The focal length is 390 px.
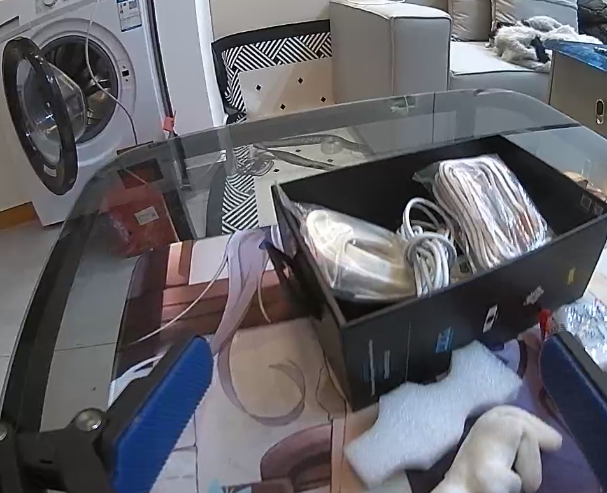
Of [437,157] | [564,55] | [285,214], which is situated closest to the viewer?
[285,214]

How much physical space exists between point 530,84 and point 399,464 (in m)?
1.240

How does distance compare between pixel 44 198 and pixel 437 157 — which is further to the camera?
pixel 44 198

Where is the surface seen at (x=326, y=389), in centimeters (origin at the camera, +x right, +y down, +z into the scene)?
(1.0, 7.9, 20.6)

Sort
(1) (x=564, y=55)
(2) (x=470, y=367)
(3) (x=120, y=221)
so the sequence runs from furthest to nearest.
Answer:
1. (1) (x=564, y=55)
2. (3) (x=120, y=221)
3. (2) (x=470, y=367)

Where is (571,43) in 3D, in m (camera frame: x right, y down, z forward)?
(0.669, -0.527, 0.731)

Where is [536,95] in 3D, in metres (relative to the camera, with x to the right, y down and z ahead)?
(0.735, -0.486, 1.025)

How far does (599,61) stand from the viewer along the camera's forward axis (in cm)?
62.0

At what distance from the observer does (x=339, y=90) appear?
1.597 meters

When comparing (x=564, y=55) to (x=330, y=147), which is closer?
(x=330, y=147)

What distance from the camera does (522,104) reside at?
0.522 meters

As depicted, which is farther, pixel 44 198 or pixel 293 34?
pixel 293 34

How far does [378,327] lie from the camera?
0.154 metres

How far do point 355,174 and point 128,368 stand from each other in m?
0.197

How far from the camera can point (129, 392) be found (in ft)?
0.272

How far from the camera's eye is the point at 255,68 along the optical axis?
1595mm

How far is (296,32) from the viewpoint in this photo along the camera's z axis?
1528mm

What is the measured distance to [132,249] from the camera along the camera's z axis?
1.095 feet

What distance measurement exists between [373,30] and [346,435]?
1.125 m

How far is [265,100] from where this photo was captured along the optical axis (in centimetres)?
170.3

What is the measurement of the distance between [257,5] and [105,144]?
88.1 cm

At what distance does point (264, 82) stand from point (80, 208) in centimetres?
141.0

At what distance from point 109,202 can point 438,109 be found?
0.488 metres
